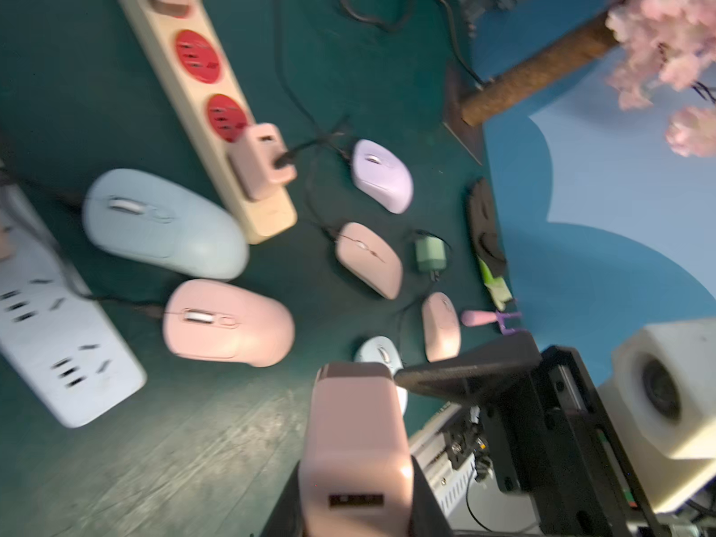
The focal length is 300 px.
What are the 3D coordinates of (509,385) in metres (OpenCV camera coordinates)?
(0.093, 0.068, 0.180)

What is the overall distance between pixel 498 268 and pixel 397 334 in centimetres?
31.1

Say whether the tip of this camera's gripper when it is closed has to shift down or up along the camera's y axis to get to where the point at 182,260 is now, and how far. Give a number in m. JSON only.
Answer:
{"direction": "up", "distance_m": 0.062}

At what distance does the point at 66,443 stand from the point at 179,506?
0.088 m

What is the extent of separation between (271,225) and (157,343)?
12.3 cm

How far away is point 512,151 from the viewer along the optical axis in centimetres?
68.7

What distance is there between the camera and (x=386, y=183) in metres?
0.384

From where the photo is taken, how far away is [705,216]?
51.2 cm

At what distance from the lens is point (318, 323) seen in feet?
1.048

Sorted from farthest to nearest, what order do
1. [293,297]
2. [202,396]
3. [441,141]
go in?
[441,141]
[293,297]
[202,396]

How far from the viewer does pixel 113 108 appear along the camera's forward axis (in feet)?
0.741

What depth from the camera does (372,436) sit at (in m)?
0.069

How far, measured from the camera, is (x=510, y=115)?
680mm

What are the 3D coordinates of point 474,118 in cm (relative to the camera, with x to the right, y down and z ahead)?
(22.2, -26.4, 59.6)

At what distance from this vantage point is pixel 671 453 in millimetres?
102

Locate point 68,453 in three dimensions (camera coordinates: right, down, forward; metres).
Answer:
(-0.184, 0.110, 0.181)

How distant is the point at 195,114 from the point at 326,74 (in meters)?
0.191

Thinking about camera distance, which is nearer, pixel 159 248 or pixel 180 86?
pixel 159 248

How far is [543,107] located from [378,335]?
59.4 centimetres

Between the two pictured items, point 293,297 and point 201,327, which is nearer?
point 201,327

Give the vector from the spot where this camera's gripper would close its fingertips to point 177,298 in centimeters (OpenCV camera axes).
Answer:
(-13.0, -3.6, 12.5)

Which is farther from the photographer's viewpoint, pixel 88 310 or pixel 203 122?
pixel 203 122

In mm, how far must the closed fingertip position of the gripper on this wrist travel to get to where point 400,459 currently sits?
33

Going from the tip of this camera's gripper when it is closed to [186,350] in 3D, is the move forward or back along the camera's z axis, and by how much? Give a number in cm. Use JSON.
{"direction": "forward", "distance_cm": 12.2}

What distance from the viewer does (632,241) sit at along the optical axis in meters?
0.574

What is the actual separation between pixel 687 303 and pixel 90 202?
836mm

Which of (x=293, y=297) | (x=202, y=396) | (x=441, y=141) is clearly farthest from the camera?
(x=441, y=141)
